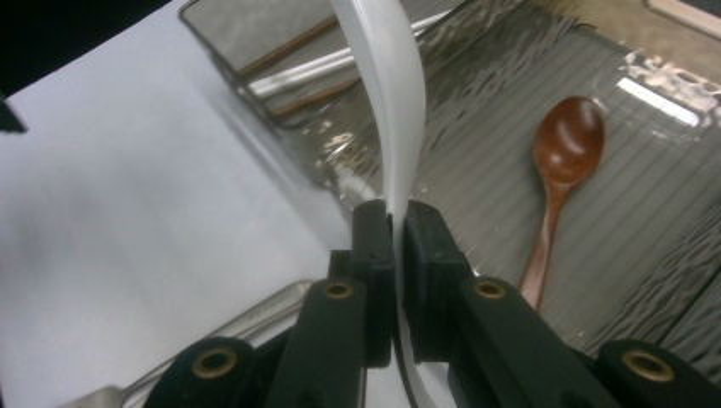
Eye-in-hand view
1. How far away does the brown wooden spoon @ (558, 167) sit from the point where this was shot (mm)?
Maybe 234 millimeters.
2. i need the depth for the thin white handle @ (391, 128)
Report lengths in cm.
I'd estimate 8.4 centimeters.
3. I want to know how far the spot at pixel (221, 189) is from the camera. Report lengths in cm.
I'd estimate 28.6 centimeters.
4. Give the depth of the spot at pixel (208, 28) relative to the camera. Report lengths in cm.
28.5 centimeters from the camera.
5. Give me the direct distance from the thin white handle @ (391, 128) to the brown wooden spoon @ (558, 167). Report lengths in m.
About 0.192 meters, straight-line.
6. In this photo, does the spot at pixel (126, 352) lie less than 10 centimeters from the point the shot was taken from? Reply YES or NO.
NO.
